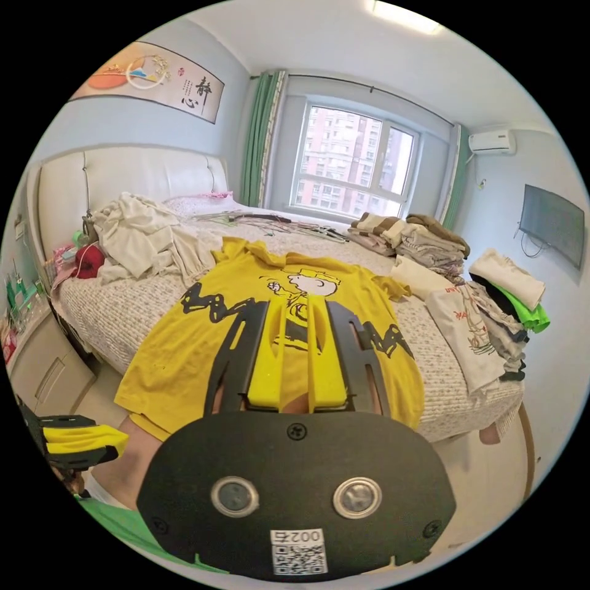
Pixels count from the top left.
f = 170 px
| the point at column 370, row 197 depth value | 2.585 m. |
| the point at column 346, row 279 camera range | 0.607 m. |
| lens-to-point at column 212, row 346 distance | 0.293 m. |
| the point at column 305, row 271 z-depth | 0.618 m. |
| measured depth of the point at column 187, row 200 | 1.197 m. |
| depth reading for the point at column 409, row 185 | 2.260 m. |
